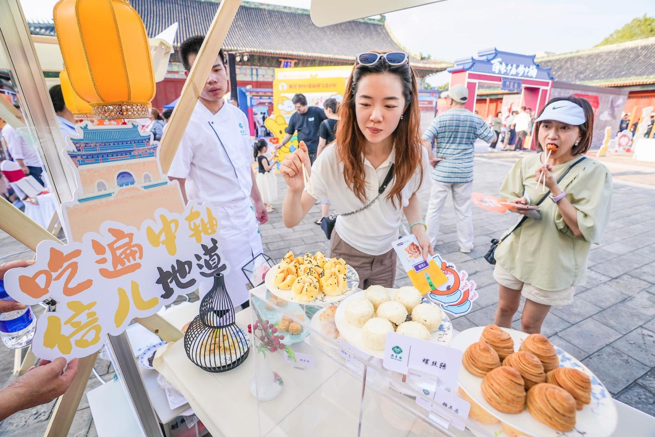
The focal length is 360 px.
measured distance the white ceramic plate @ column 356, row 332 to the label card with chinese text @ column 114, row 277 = 57.2 cm
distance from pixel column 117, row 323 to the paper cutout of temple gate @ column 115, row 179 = 34.4 cm
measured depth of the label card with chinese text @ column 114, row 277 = 83.9 cm
